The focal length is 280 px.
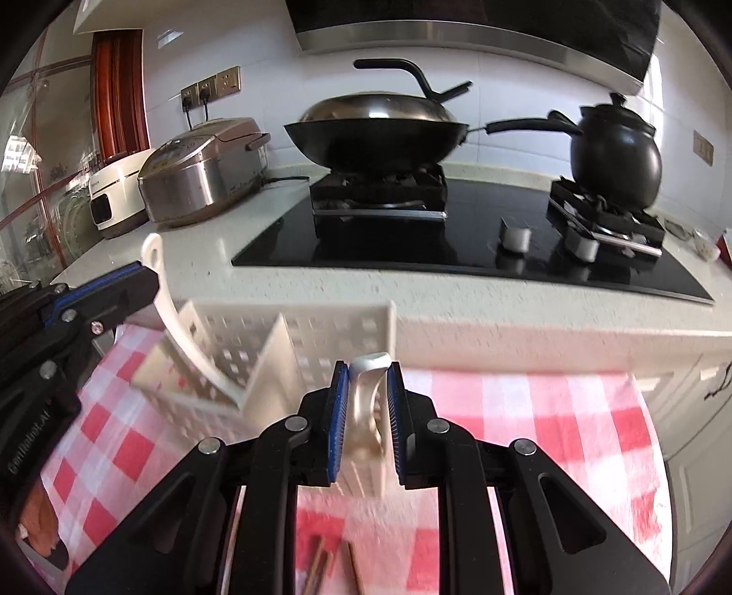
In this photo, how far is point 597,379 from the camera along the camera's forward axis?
10.05 inches

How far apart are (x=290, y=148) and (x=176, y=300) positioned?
63.2cm

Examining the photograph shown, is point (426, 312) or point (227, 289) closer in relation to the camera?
point (426, 312)

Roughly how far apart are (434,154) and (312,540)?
0.47 meters

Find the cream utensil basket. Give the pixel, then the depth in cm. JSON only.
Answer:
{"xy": [292, 338], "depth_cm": 18.7}

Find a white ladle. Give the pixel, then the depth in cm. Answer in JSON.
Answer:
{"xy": [169, 314], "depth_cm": 12.1}

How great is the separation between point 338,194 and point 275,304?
28.9cm

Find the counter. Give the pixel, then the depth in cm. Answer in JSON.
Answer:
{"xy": [503, 316], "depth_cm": 22.6}

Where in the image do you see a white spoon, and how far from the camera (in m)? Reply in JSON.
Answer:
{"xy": [366, 402], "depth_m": 0.128}

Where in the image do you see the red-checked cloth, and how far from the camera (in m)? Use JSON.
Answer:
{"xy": [525, 412], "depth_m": 0.244}

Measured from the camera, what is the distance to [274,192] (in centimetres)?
63.8

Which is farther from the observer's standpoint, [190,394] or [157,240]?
[190,394]

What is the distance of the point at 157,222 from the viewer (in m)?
0.49

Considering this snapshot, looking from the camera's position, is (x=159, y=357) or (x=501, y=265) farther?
(x=501, y=265)

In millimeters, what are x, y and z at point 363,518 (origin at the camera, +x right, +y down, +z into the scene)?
(-3, 174, 179)

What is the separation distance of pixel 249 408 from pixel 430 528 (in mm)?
174

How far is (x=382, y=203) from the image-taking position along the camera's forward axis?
40.9 centimetres

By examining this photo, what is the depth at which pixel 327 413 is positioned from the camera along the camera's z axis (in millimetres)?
85

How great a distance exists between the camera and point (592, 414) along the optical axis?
22.1cm

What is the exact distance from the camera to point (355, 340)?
18.1 centimetres

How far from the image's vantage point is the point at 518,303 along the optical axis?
0.24 m

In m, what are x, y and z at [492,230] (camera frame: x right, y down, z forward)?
(0.175, -0.101, 0.361)
